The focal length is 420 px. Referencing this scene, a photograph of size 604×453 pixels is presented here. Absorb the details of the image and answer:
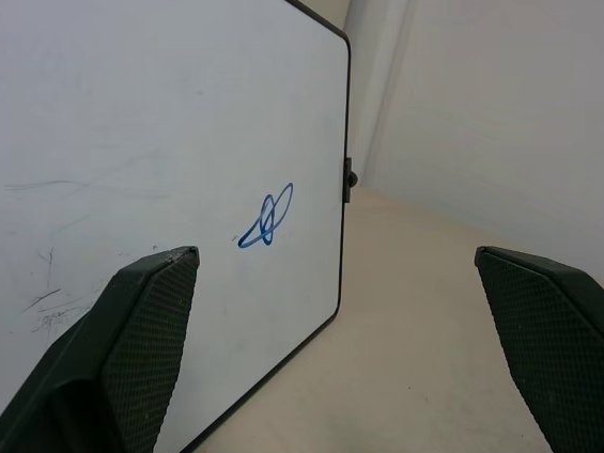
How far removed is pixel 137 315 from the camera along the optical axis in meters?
0.068

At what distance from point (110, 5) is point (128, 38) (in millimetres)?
11

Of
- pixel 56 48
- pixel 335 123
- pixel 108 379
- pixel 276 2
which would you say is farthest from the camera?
pixel 335 123

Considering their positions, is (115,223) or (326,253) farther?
(326,253)

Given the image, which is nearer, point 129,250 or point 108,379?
point 108,379

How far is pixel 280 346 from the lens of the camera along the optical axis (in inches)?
11.13

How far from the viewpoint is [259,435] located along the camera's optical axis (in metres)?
0.233

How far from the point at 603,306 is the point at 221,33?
0.567 ft

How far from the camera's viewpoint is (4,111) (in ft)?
0.378

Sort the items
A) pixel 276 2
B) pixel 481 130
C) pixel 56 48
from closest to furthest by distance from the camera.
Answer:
pixel 56 48 < pixel 276 2 < pixel 481 130

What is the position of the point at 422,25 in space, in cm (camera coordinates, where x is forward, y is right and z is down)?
(78.3, 22.6, -37.8)

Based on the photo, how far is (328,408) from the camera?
0.867ft

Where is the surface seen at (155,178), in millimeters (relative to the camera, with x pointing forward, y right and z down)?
(165, -58, -19)

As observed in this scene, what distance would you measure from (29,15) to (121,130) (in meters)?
0.043

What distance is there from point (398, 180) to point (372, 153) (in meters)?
0.076

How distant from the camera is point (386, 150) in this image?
33.09 inches

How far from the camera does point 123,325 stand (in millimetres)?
65

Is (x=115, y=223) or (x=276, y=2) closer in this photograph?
(x=115, y=223)

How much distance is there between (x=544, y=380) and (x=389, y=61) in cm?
83.0

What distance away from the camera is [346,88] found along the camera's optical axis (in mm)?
299

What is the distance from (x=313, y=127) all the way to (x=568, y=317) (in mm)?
216

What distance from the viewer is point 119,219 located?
154 mm

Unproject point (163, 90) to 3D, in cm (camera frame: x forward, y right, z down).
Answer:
(16.1, -5.4, -5.3)
